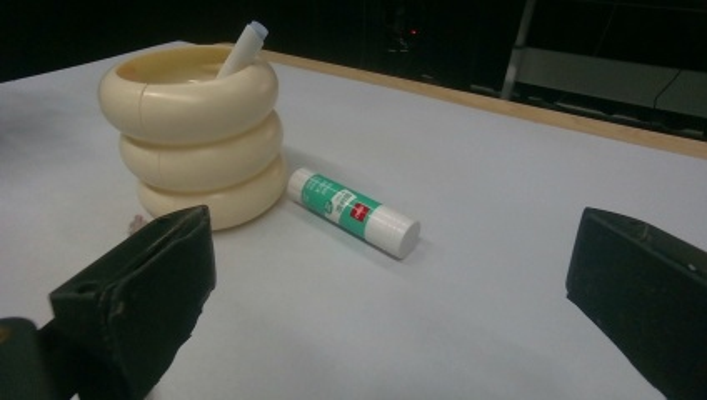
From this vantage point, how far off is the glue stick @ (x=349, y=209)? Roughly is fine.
~9 inches

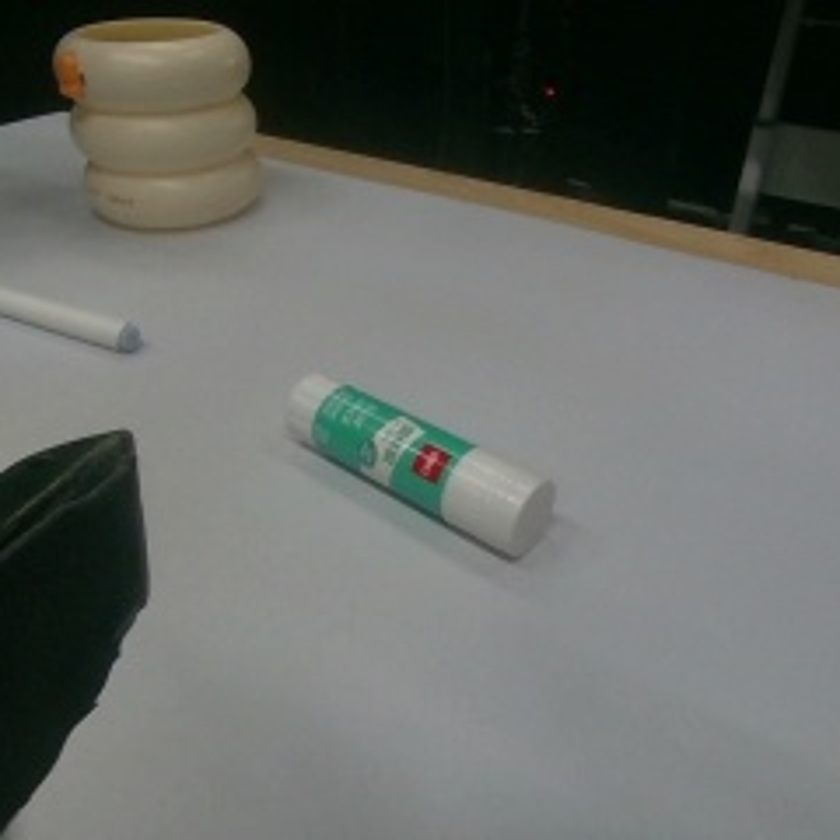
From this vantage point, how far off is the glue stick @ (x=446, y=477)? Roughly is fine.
~9 inches

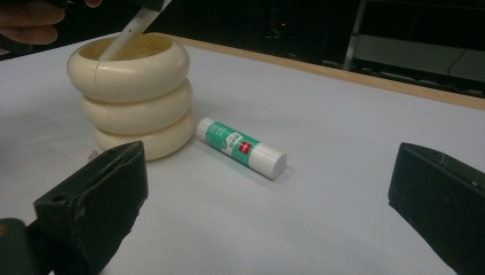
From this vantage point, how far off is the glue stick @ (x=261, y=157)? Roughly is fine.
~9 inches

